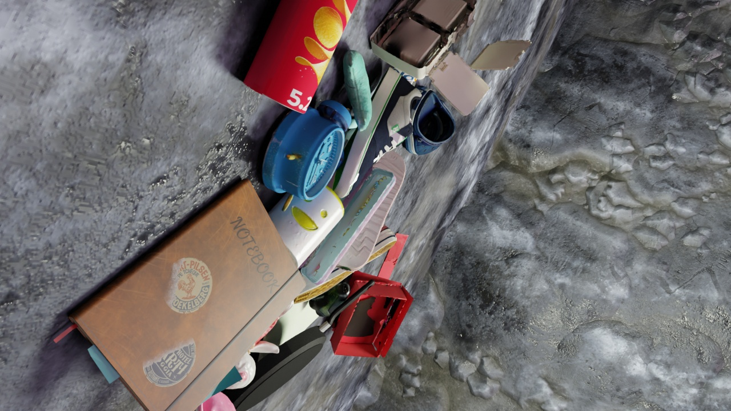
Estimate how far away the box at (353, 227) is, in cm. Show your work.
Opposite edges: (391, 172), (308, 283)
True size parallel to the image plane ~ 22.1 cm
Size in pixels = sqrt((391 - 308)**2 + (283 - 172)**2) = 139 px
Focal length ~ 520 px
Distance from the camera = focal length * true size / size in pixels = 520 * 22.1 / 139 = 82.7 cm
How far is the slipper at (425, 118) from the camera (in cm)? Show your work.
Opposite edges: (427, 90), (427, 154)
True size parallel to the image plane ~ 13.5 cm
Size in pixels = 154 - 90 = 64 px
Distance from the camera = focal length * true size / size in pixels = 520 * 13.5 / 64 = 109.7 cm
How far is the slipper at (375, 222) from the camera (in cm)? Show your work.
Opposite edges: (395, 152), (343, 269)
True size parallel to the image plane ~ 22.5 cm
Size in pixels = sqrt((395 - 343)**2 + (269 - 152)**2) = 128 px
Distance from the camera = focal length * true size / size in pixels = 520 * 22.5 / 128 = 91.4 cm
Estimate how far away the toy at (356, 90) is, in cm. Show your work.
Opposite edges: (349, 50), (366, 128)
True size parallel to the image plane ~ 10.6 cm
Size in pixels = sqrt((366 - 349)**2 + (128 - 50)**2) = 80 px
Distance from the camera = focal length * true size / size in pixels = 520 * 10.6 / 80 = 68.9 cm
